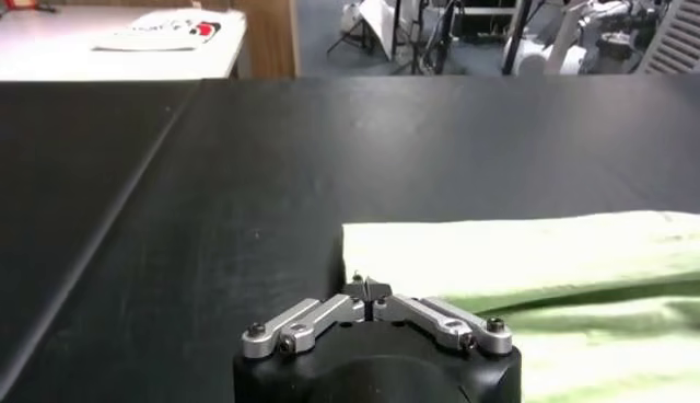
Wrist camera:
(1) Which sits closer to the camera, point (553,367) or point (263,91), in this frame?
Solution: point (553,367)
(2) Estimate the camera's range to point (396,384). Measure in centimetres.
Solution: approx. 12.9 centimeters
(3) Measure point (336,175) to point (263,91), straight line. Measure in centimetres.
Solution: approx. 25.2 centimeters
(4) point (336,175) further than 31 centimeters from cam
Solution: yes
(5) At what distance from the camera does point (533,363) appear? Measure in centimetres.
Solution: approx. 24.3 centimeters
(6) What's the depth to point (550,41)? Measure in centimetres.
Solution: approx. 275.4 centimeters
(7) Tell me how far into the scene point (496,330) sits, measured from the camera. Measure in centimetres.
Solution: approx. 16.1 centimeters
